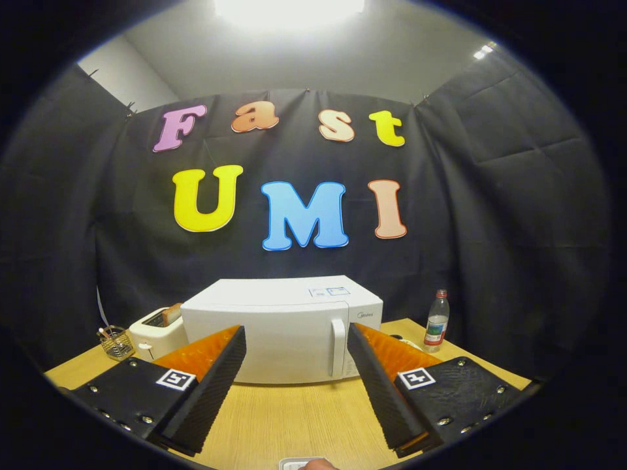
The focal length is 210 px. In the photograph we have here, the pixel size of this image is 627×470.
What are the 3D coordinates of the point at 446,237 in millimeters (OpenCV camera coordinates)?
(599, 5, 831)

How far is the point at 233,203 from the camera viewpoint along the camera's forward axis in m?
0.790

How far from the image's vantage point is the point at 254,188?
2.655 ft

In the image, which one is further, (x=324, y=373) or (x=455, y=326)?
(x=455, y=326)

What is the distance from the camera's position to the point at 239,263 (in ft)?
2.540

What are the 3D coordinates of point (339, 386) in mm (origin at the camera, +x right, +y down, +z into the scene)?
(64, 378, 351)

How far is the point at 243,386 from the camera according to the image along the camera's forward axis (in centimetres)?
34.0

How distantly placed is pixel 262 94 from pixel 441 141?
950mm

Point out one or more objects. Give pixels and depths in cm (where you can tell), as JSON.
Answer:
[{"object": "boxy white microwave", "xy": [281, 329], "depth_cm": 34.4}, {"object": "pale wood-grain table", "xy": [294, 418]}, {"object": "dark wire-mesh basket", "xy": [116, 343]}, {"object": "cream toaster", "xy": [157, 332], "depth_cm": 32.9}, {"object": "clear plastic bottle", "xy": [436, 320]}]

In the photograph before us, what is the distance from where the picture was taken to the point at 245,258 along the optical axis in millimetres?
781

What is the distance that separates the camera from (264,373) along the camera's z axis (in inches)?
13.52

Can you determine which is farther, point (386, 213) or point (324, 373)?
point (386, 213)

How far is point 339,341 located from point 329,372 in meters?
0.107

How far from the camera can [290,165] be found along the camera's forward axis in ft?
2.760

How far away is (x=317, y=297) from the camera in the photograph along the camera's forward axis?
404 millimetres

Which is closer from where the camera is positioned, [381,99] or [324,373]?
[324,373]

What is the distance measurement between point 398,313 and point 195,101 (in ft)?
5.124

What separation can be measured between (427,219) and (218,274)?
92.2 cm
